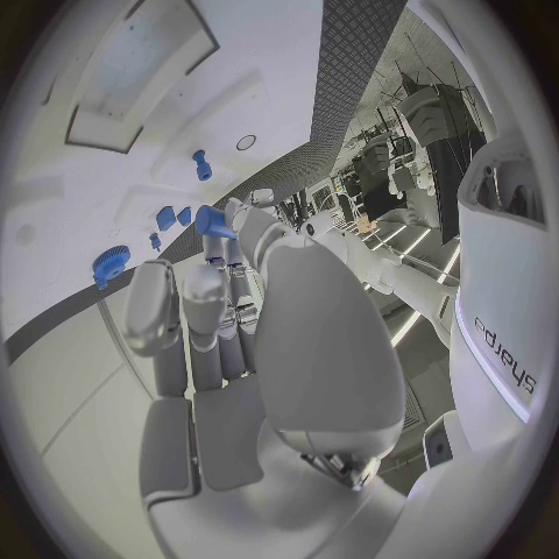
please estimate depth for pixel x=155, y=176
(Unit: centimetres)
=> 10.5 cm
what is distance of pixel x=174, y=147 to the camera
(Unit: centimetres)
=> 9.2 cm
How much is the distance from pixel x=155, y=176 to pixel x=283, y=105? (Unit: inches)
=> 5.0 in
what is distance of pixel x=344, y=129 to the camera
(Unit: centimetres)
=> 21.8 cm
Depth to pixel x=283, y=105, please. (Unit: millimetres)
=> 110 mm
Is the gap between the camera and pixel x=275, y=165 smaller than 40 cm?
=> yes
